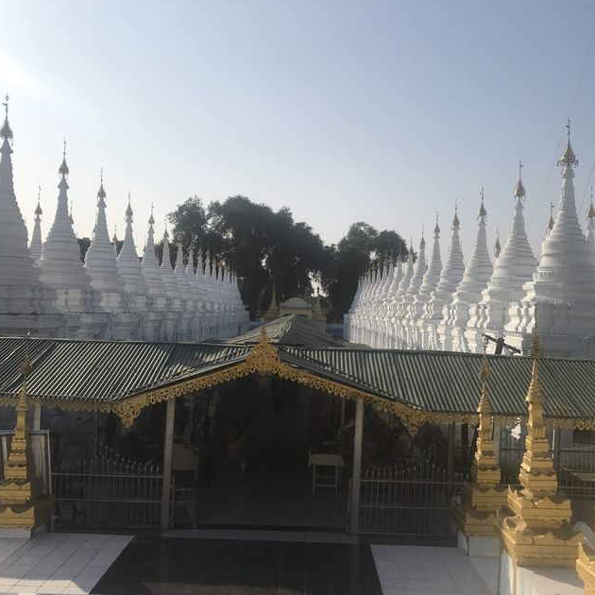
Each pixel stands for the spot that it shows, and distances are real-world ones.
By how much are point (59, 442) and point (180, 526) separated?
4.68m

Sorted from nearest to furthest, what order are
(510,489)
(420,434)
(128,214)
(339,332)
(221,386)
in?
1. (510,489)
2. (420,434)
3. (221,386)
4. (128,214)
5. (339,332)

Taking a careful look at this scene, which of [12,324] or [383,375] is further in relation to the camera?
[12,324]

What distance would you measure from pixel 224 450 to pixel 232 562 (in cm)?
622

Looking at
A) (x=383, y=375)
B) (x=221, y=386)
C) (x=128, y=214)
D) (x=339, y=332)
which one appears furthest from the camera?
(x=339, y=332)

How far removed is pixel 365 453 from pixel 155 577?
22.4ft

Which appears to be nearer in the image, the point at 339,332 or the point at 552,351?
the point at 552,351

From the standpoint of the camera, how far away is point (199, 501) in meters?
13.1

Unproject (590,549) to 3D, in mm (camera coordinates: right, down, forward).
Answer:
(2868, 2462, 6368)

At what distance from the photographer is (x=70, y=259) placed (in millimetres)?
23677

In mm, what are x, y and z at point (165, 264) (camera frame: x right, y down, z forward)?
(-8621, -2128, 42584)

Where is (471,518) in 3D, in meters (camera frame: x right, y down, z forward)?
(2.84, 3.60, 10.59)

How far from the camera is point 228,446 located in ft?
51.1

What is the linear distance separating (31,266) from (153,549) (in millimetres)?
12591

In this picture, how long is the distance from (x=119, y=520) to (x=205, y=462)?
9.79 feet

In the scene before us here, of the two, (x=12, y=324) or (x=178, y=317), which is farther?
(x=178, y=317)

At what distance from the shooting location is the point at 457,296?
25.6 m

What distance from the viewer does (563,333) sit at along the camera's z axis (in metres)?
17.9

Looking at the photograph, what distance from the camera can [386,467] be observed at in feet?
44.9

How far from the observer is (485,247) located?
25.7 meters

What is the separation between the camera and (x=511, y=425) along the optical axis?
11.7m

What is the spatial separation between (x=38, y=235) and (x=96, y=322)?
568 inches

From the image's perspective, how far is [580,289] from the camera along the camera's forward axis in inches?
747
